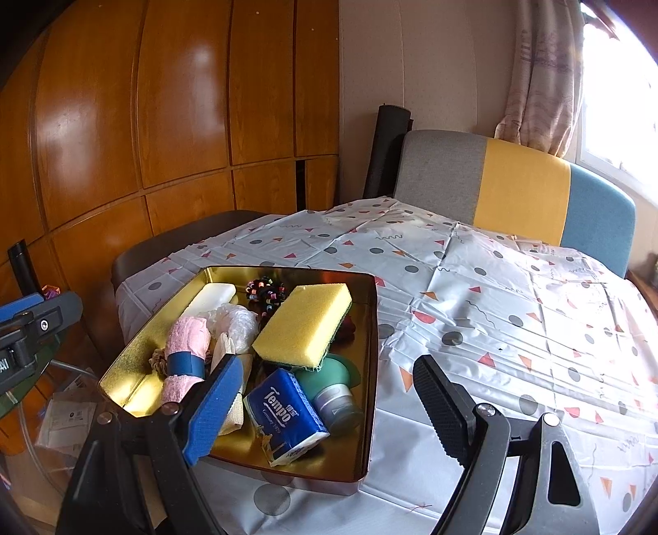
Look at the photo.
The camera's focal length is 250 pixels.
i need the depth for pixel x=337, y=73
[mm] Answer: Approx. 1110 millimetres.
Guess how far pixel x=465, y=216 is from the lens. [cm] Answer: Approx. 86.1 centimetres.
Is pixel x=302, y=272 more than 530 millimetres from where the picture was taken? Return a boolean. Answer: False
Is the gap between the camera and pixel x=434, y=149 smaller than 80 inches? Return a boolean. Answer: True
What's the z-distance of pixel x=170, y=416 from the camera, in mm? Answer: Approx. 64 millimetres.
